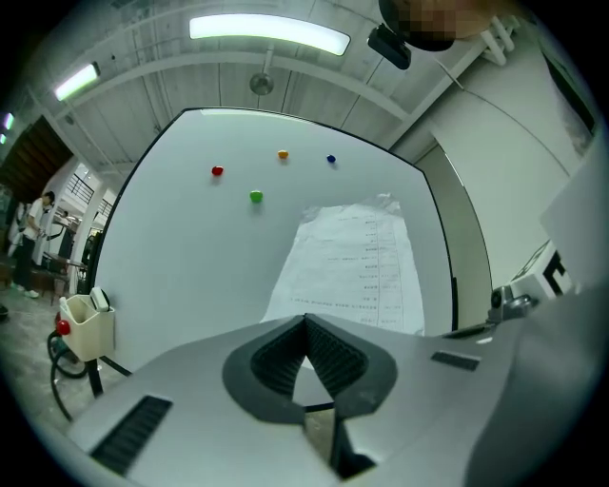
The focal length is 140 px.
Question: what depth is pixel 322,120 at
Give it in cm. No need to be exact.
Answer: 117 cm.

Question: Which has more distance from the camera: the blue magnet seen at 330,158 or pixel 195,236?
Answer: The blue magnet seen at 330,158.

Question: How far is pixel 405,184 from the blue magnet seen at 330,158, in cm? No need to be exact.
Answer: 35 cm.

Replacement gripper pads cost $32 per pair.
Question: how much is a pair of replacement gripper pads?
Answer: $32

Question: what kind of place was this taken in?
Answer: Indoor workshop or lab-like space

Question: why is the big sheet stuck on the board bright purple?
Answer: It's not purple, it's white

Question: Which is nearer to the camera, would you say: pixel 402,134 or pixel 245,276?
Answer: Pixel 245,276.

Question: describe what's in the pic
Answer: A fisheye view past a gripper's jaws shows a whiteboard with small colored magnets and a sheet of paper on it, with a person standing in the background at left.

